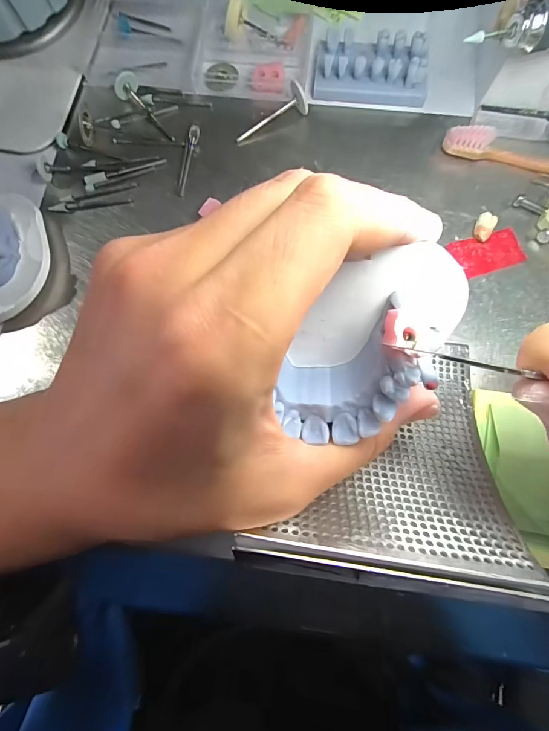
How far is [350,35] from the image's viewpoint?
21.1 centimetres

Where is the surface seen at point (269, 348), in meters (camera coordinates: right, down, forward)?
(-0.001, -0.004, 0.076)

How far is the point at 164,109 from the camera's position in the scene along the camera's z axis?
0.723ft

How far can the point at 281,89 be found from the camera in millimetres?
220

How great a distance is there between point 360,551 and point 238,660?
0.216 m

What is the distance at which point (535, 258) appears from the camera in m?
0.193

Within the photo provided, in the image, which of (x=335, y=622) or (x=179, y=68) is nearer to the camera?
(x=179, y=68)

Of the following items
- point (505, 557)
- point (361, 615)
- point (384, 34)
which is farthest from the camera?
point (361, 615)

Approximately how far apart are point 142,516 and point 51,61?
0.292m

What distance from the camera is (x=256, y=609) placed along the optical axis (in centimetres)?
26.9

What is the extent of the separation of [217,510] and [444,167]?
22.6 centimetres

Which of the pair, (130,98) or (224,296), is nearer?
(224,296)

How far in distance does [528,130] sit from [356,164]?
0.101 metres

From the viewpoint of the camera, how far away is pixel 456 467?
0.480 feet

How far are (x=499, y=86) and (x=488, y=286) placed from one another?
0.119 m

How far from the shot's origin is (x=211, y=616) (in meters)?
0.261

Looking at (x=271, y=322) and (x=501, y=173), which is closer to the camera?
(x=271, y=322)

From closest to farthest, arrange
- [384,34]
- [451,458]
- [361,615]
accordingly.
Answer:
[451,458] < [384,34] < [361,615]

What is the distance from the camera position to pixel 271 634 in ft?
0.862

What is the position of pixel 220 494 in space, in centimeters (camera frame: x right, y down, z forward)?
(-1.5, 3.6, 9.7)

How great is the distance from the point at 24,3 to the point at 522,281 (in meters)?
0.332

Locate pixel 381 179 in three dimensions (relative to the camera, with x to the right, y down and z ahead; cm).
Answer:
(6.3, -11.0, 20.5)

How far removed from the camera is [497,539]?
4.77 inches
